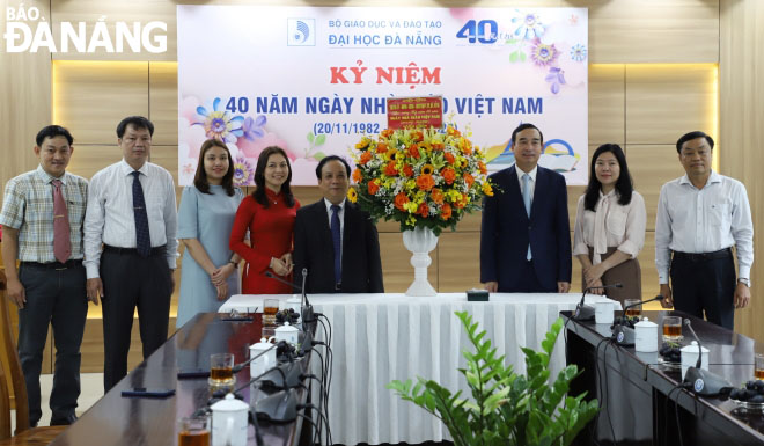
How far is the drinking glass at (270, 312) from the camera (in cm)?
301.0
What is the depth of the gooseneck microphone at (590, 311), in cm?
329.7
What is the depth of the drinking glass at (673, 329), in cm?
268.9
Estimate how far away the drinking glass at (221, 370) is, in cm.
198.4
